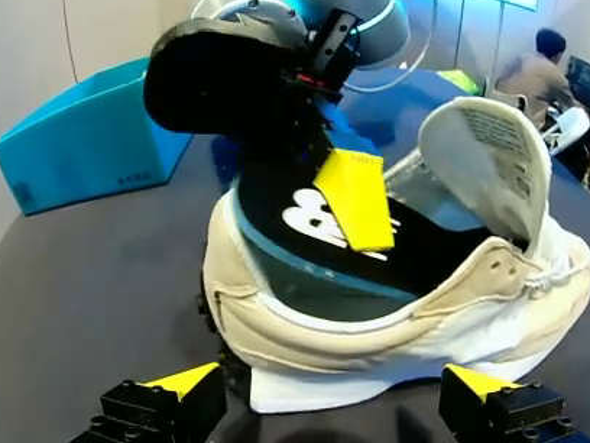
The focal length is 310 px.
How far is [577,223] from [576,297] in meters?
0.227

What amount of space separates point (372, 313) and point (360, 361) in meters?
0.022

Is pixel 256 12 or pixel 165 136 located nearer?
pixel 256 12

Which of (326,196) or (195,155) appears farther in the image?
(195,155)

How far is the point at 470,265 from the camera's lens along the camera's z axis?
3.93 inches

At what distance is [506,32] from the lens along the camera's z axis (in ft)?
4.918

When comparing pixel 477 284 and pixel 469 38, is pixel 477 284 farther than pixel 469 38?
No

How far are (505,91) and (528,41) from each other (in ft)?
2.343

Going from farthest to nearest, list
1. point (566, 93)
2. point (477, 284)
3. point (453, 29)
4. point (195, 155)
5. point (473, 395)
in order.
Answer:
point (453, 29), point (566, 93), point (195, 155), point (477, 284), point (473, 395)

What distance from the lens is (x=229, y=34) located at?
5.27 inches

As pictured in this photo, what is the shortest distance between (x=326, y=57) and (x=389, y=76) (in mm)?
750

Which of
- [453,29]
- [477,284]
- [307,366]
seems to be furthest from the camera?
[453,29]

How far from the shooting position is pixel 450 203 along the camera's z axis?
15.4cm

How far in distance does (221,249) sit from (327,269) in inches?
1.59

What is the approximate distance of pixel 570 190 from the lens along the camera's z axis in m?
0.326

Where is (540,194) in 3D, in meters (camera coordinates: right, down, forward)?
(0.091, -0.013, 0.088)

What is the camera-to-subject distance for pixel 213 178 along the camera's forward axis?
0.368 m

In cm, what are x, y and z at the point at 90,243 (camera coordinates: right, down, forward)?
(-23.7, 1.8, 29.5)

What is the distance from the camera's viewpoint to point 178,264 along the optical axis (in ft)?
0.856

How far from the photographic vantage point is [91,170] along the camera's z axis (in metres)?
0.340

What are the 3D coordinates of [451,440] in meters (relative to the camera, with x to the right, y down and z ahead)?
(0.090, 0.129, 0.129)

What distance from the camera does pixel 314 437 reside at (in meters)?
0.144

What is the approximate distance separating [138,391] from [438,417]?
0.546ft
